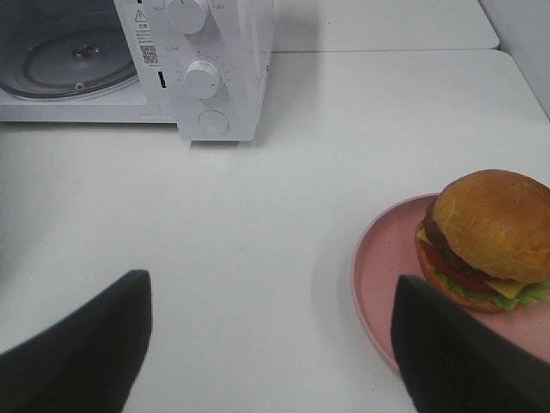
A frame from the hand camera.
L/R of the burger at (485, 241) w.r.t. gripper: right
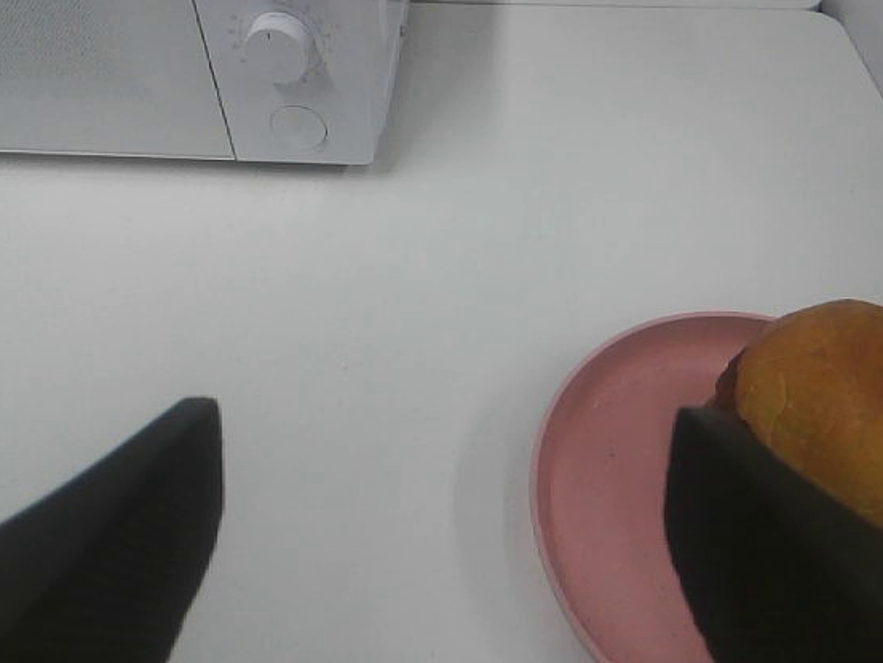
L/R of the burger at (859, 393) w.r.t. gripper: right
